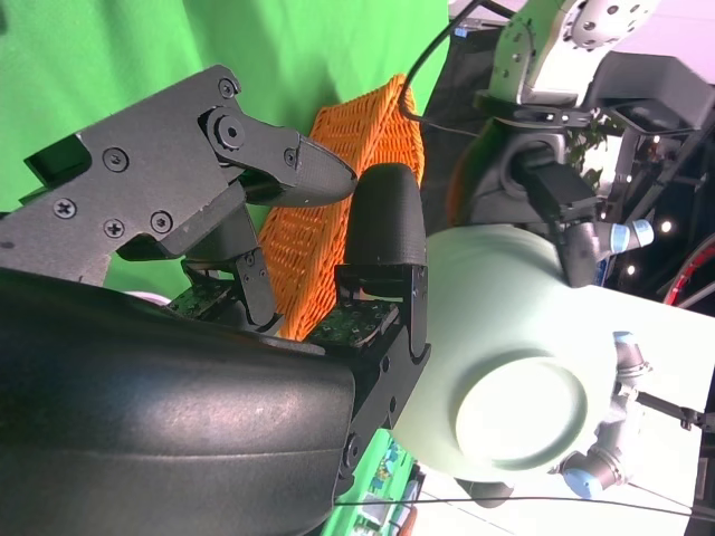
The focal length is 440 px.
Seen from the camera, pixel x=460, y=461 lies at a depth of 28.0 centimetres.
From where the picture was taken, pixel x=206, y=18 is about 27.8 centimetres away.
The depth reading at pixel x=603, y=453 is 148.4 centimetres.
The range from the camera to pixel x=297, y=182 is 13.3 centimetres.
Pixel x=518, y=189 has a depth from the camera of 31.4 centimetres.
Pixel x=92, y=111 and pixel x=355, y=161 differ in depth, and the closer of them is pixel x=92, y=111.
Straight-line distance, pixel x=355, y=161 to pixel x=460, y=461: 25.0 centimetres.
